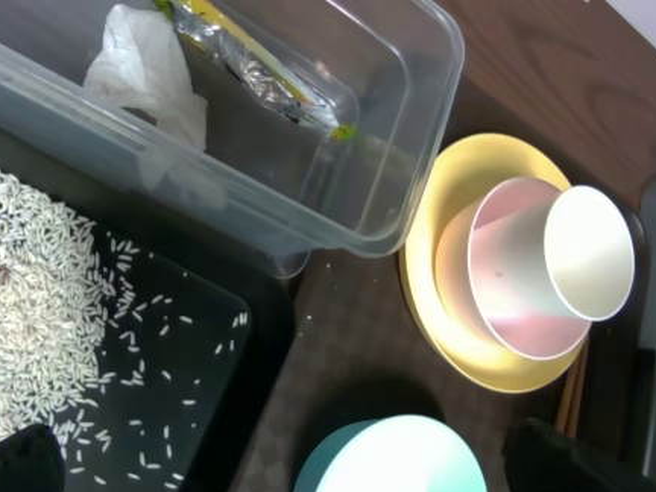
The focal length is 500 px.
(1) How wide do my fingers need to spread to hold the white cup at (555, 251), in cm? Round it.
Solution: I'd estimate 7 centimetres.
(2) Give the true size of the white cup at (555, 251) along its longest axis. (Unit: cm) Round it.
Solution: 10 centimetres.
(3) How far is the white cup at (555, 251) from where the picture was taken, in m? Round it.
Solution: Its depth is about 0.29 metres.
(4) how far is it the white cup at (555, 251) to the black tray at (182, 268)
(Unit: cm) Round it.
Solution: About 22 centimetres.
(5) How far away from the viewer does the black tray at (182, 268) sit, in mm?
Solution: The depth is 278 millimetres.
